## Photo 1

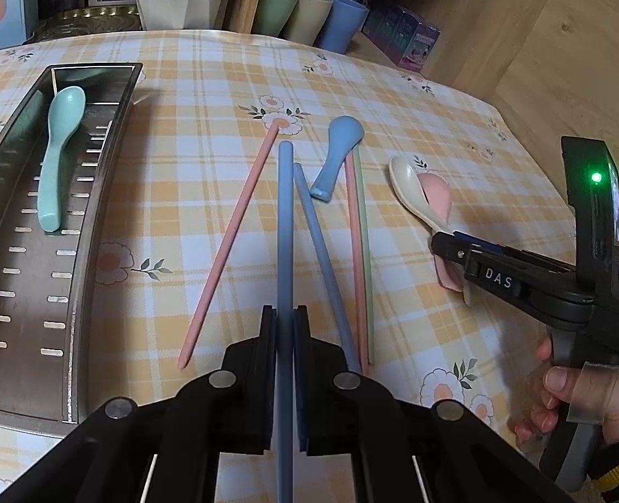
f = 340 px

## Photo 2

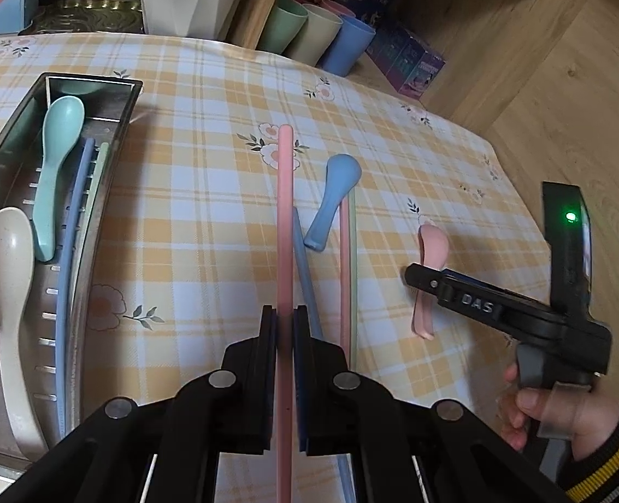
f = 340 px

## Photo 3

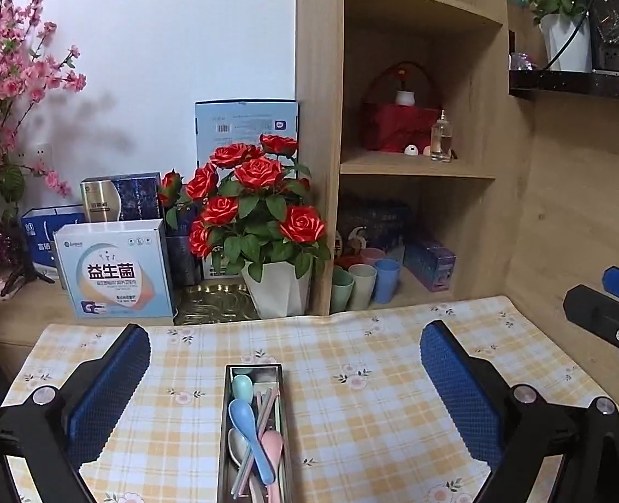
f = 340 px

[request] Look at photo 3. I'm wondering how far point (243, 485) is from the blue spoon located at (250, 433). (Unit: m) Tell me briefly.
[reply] It comes to 0.089 m.
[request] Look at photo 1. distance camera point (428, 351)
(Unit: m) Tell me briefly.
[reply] Roughly 0.217 m from the viewpoint.
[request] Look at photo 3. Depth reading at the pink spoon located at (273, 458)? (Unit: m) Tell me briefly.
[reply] Roughly 0.412 m.
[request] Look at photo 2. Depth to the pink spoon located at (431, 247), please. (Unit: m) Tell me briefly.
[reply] Depth: 0.317 m.
